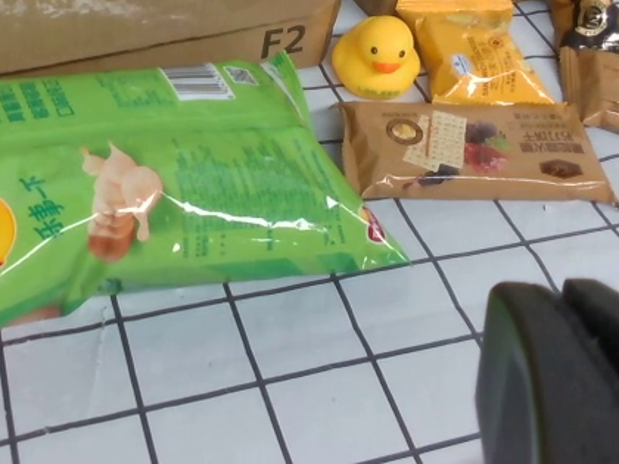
In this picture, how far from the camera is the long brown wrapper at (406, 150)? (Unit: centimetres)
=> Maybe 44.1 cm.
How long is the long brown wrapper at (406, 150) physically? (Unit: centimetres)
=> Probably 12.7 cm.
